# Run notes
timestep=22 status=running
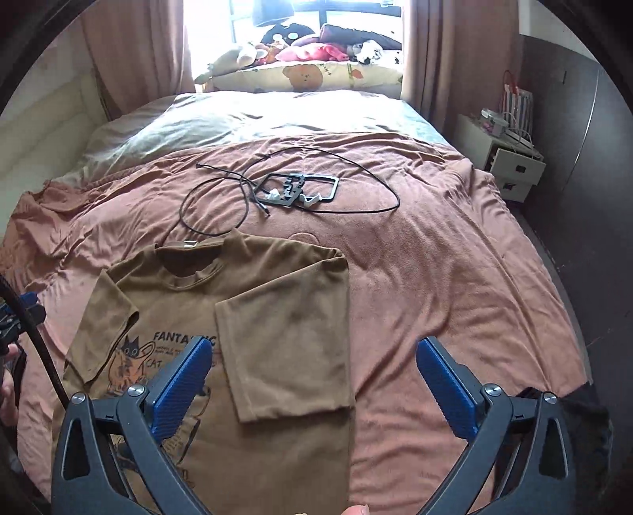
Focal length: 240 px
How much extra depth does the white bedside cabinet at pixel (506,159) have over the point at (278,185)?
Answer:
About 41.7 cm
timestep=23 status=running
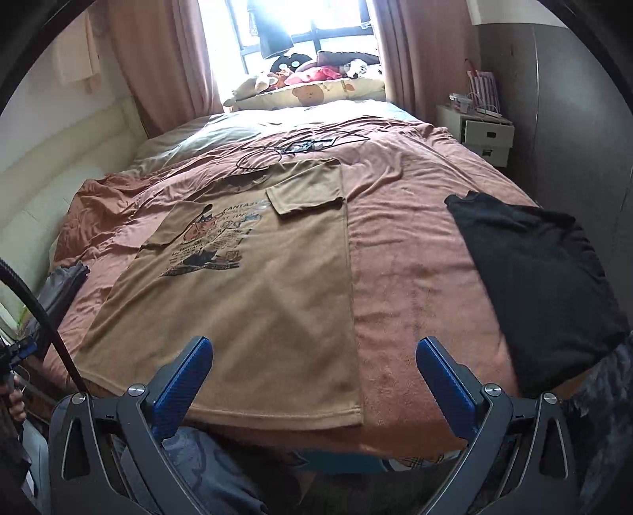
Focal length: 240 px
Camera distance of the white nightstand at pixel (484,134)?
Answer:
About 110.7 cm
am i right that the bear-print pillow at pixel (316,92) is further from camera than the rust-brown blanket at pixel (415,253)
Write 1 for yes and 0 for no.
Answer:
1
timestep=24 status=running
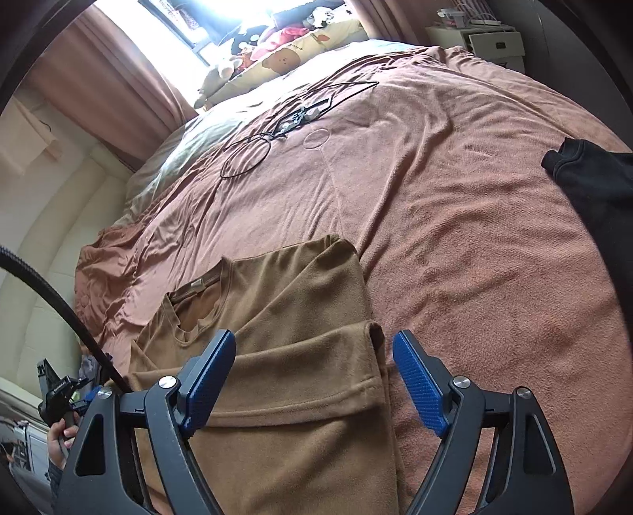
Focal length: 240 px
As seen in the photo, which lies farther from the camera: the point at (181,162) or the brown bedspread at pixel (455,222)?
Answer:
The point at (181,162)
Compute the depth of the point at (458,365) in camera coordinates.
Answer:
About 16.6 cm
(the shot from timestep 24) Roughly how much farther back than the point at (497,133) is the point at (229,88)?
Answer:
About 88.9 cm
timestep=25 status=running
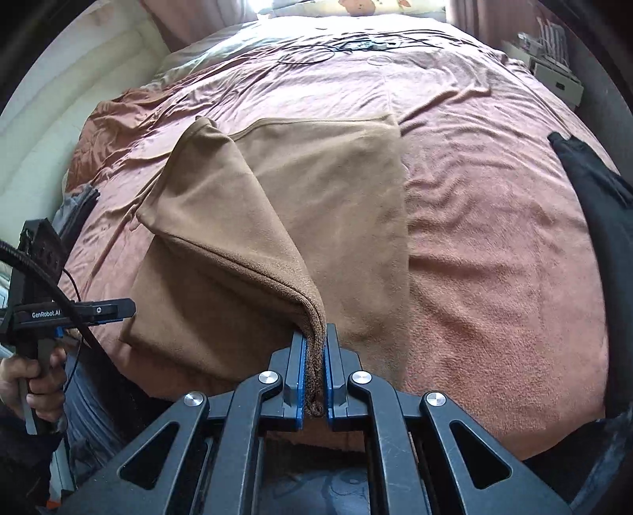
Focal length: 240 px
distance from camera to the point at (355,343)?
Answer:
About 15.4 cm
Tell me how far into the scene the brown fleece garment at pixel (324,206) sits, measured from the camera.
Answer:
About 21.3 cm
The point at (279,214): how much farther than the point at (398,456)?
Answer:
About 17.4 cm
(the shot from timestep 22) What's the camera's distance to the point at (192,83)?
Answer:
About 90.4 cm
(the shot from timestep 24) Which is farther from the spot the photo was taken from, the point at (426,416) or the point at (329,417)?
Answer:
The point at (329,417)
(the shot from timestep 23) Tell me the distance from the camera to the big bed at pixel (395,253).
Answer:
About 35.1 cm
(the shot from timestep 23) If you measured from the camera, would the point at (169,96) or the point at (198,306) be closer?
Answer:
The point at (198,306)
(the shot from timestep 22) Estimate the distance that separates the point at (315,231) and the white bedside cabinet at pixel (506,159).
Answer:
About 116.7 cm
